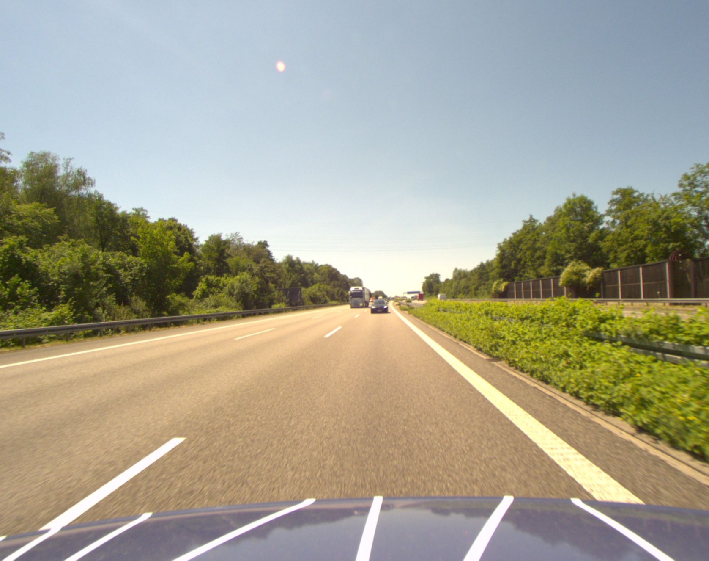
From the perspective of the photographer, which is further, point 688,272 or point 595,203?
point 595,203

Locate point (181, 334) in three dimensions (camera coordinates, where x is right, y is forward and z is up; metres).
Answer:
(-9.14, 20.98, -2.93)

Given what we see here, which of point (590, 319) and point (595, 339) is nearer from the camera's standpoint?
point (595, 339)

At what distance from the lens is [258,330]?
2215 cm

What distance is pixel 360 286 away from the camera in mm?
73939

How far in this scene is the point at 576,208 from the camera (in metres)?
48.9

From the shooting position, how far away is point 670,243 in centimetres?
3130

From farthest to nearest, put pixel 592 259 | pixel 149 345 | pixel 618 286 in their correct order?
pixel 592 259
pixel 618 286
pixel 149 345

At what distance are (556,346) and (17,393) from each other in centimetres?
1069

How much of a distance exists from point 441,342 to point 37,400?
1086 cm

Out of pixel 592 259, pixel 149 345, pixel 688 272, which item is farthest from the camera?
pixel 592 259

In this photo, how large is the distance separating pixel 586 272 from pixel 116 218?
64061 millimetres

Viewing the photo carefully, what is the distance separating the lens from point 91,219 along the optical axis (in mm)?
55972

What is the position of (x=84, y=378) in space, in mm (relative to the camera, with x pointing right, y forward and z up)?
(-6134, 9109, -2269)

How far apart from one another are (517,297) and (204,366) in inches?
2683

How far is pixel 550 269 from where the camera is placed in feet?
182

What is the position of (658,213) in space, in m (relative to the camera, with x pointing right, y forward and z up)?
(30.39, 37.02, 6.63)

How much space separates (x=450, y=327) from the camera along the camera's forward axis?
50.2 feet

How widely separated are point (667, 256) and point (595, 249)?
15.2 meters

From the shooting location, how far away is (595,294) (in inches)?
1717

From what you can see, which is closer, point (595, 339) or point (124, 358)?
point (595, 339)

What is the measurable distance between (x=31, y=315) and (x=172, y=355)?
9421mm

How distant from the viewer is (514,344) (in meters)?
10.0
